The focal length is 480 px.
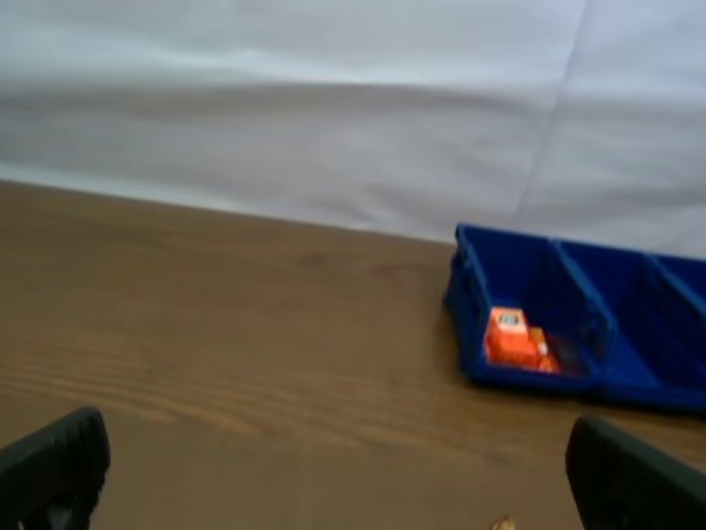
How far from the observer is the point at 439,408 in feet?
1.239

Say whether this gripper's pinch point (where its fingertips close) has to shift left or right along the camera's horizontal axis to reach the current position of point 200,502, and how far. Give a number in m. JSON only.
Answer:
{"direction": "left", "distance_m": 0.086}

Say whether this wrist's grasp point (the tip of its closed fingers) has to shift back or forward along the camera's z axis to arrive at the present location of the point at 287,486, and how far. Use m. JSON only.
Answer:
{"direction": "forward", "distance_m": 0.201}

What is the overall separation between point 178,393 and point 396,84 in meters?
0.395

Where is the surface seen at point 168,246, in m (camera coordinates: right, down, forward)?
(-0.211, -0.021, 0.533)

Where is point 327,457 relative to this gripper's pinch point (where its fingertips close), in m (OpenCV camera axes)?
(-0.013, 0.094, 0.225)

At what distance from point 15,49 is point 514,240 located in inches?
23.96

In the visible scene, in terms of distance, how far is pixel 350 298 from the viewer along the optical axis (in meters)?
0.497

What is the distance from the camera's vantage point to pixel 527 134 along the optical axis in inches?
21.87

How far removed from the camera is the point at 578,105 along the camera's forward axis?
0.540m

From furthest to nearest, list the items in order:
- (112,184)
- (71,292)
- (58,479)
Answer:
(112,184), (71,292), (58,479)

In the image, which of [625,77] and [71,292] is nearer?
[71,292]

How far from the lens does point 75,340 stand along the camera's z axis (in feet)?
1.244

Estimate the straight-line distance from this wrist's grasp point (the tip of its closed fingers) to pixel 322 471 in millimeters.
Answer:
237

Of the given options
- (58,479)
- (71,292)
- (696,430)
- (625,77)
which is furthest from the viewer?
(625,77)

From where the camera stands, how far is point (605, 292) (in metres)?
0.508

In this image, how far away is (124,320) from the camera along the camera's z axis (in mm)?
411

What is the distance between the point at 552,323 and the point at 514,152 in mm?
220

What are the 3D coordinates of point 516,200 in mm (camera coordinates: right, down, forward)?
(200, -79, 596)

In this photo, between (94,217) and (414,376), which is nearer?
(414,376)

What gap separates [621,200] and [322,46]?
15.75 inches

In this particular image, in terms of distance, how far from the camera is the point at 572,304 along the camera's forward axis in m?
0.418

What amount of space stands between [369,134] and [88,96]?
0.345 m

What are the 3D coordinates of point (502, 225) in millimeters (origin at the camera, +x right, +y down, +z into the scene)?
(187, -49, 612)

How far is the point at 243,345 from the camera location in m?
0.408

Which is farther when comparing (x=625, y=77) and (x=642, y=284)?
(x=625, y=77)

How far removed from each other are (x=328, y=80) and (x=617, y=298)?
38.9 centimetres
